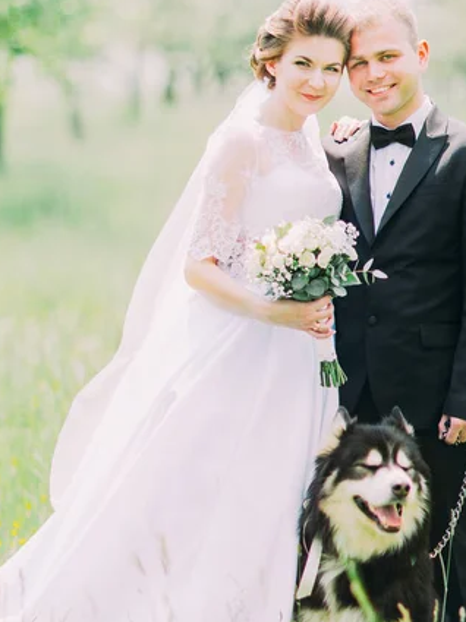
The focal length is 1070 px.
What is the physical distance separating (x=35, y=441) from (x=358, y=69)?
377cm

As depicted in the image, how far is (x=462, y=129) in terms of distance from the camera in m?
4.02

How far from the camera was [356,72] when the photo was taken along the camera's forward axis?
4108 millimetres

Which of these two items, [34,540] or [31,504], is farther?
[31,504]

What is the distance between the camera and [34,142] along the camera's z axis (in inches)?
1232

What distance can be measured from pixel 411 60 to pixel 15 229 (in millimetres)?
17074

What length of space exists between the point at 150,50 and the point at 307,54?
154 ft

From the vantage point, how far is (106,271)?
1586 cm

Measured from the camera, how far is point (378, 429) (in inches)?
146

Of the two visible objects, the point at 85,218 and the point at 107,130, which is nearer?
the point at 85,218

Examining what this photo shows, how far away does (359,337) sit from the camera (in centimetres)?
406

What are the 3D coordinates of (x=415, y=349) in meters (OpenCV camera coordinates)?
(0.68, 0.14, 3.98)

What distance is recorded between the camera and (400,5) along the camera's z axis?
4.09 metres

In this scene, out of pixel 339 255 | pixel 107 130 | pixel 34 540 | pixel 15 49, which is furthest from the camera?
pixel 107 130

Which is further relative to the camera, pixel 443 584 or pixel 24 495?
pixel 24 495

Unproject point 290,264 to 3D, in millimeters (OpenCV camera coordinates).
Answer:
(196, -158, 3621)

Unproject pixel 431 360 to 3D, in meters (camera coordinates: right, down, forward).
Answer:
(0.74, 0.19, 3.99)

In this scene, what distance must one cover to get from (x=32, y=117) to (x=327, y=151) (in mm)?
33376

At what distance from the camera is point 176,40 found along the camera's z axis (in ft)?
160

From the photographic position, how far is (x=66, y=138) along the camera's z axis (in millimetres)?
32210

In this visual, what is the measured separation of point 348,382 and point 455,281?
56cm

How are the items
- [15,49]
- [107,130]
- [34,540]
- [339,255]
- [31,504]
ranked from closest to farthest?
[339,255]
[34,540]
[31,504]
[15,49]
[107,130]

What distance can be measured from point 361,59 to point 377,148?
35 cm
